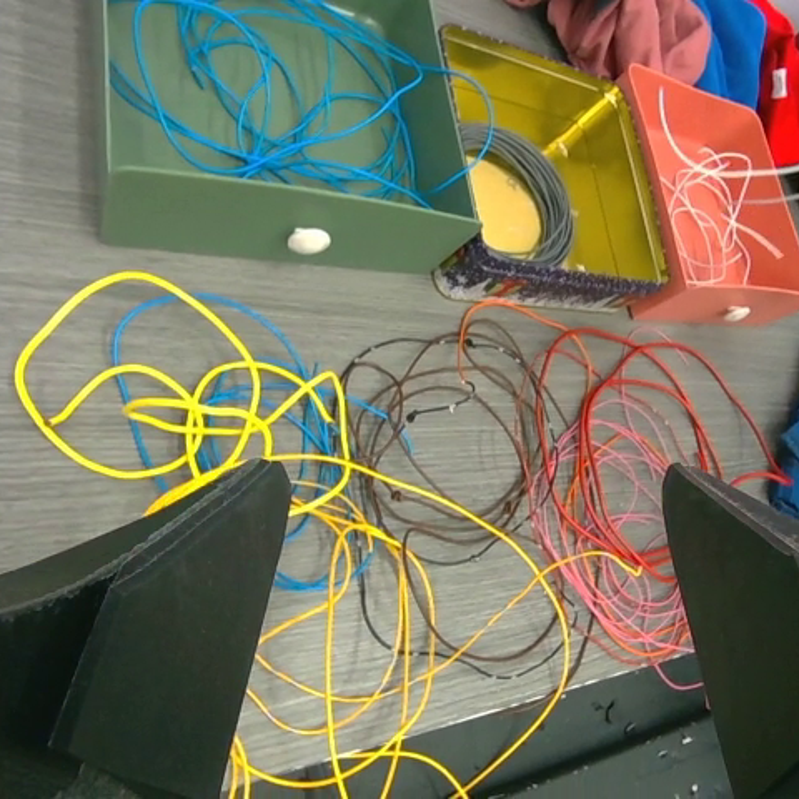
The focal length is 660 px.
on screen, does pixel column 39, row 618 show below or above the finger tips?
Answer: Below.
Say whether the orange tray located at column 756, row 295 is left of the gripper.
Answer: Nope.
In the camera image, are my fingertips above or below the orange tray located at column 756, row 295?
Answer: Below.
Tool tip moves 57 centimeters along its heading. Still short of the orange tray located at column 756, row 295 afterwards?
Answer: Nope.
